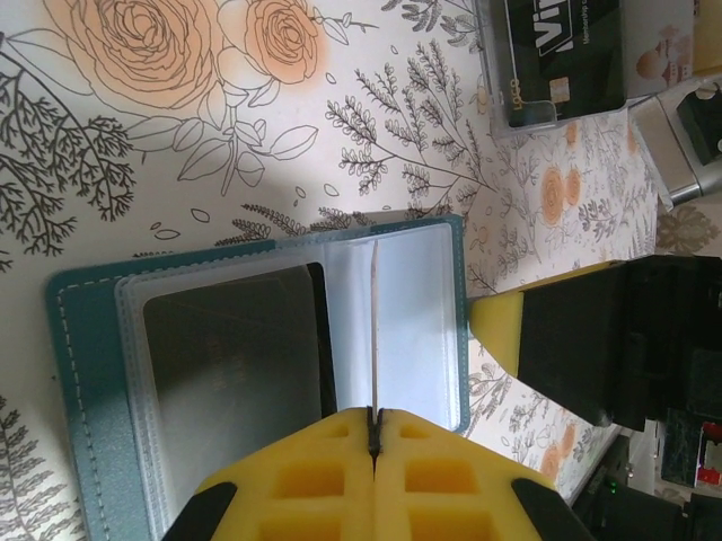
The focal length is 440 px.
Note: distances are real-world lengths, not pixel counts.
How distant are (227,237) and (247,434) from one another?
2.18 inches

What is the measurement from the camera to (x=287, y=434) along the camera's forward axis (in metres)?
0.132

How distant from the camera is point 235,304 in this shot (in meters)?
0.119

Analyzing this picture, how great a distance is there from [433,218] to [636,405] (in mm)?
103

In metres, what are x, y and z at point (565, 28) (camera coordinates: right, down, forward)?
(0.093, -0.112, 0.201)

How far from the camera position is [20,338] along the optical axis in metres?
0.090

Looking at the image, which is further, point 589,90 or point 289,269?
point 589,90

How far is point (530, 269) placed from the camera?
276 mm

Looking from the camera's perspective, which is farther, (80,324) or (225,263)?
(225,263)

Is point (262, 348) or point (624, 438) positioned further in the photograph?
point (624, 438)

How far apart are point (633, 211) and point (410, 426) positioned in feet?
1.558

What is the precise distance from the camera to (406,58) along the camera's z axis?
0.570 ft

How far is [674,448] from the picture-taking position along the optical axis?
134mm

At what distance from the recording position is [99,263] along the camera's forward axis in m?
0.100

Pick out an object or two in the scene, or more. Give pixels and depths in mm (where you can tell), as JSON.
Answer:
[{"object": "card holder", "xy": [79, 382], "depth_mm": 95}, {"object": "dark card", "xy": [226, 360], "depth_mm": 117}, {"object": "thin white card", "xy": [373, 327]}]

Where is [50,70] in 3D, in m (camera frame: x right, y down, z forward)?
(-0.066, -0.042, 0.091)

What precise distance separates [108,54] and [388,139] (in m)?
0.098

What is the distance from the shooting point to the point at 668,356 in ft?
0.487
